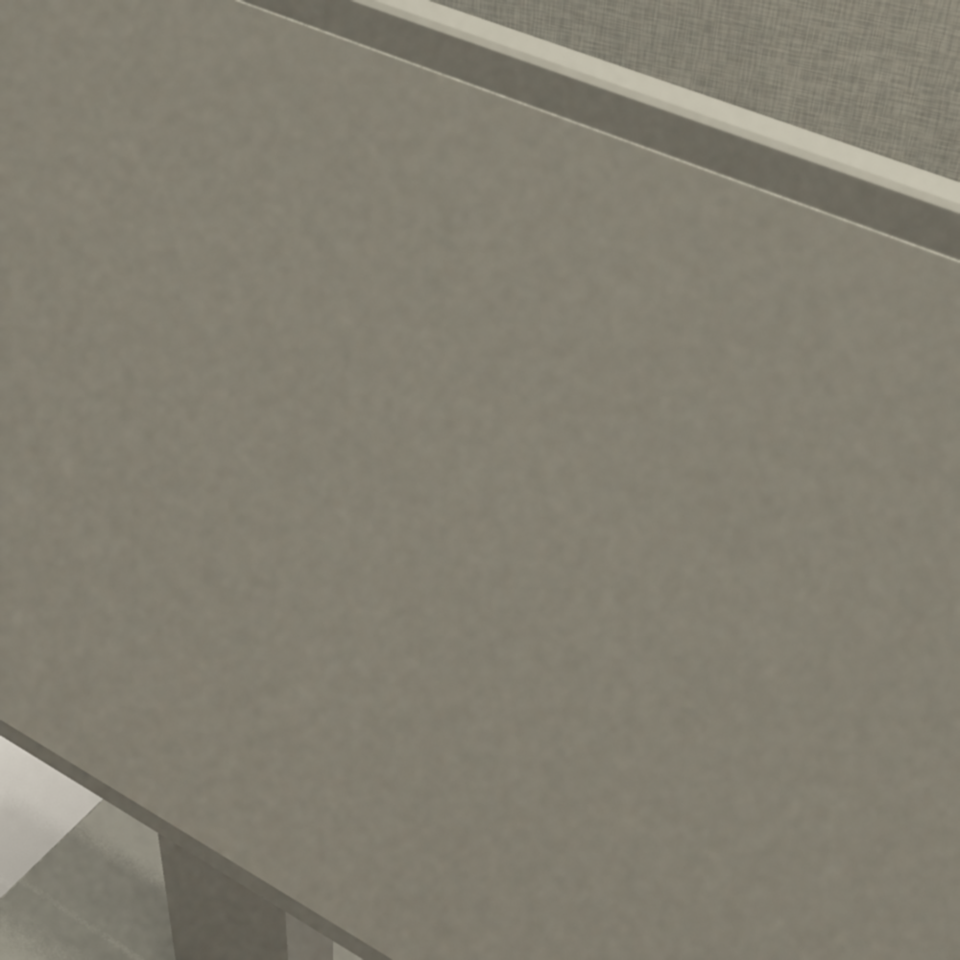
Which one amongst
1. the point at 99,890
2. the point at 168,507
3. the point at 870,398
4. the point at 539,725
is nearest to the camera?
the point at 870,398

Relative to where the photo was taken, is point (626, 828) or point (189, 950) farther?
point (189, 950)

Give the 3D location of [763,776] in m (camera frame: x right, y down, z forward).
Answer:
(0.061, 0.064, 0.359)

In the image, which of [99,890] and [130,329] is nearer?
[130,329]

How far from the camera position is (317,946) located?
0.59 metres

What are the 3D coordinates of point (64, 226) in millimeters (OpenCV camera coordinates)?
(-97, -59, 388)

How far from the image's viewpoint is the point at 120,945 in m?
0.64

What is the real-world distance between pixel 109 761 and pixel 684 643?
0.829 feet

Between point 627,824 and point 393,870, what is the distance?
0.10 metres

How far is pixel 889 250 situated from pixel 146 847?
0.49 m

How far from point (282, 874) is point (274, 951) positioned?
72 millimetres

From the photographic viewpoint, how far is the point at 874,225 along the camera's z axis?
268 mm

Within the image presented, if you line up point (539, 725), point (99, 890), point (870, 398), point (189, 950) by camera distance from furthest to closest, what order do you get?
point (99, 890), point (189, 950), point (539, 725), point (870, 398)

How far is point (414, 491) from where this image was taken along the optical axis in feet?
1.22

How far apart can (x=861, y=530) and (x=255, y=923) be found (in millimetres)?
330

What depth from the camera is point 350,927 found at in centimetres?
50.6

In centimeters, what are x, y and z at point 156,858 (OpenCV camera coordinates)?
(-13.1, 15.3, 67.2)

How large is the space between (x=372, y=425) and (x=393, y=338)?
0.03 meters

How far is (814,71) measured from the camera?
1099 millimetres

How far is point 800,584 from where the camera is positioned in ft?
1.05

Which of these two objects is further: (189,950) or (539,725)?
(189,950)

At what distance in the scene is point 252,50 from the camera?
12.72 inches

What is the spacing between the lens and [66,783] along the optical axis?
709 mm
